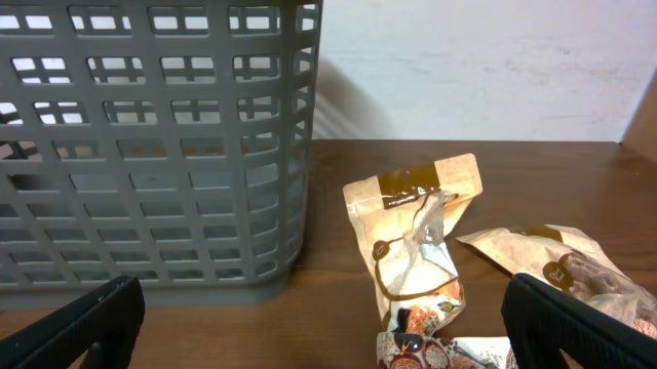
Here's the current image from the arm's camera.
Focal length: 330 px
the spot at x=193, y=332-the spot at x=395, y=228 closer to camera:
spot at x=193, y=332
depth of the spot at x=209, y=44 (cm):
15.9
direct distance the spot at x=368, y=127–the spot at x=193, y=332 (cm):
45.6
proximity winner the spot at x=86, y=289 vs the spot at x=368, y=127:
spot at x=86, y=289
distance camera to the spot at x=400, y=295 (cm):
28.6
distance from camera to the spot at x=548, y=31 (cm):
53.3
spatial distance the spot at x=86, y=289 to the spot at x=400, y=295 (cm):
25.4
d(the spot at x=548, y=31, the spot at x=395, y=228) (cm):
44.5
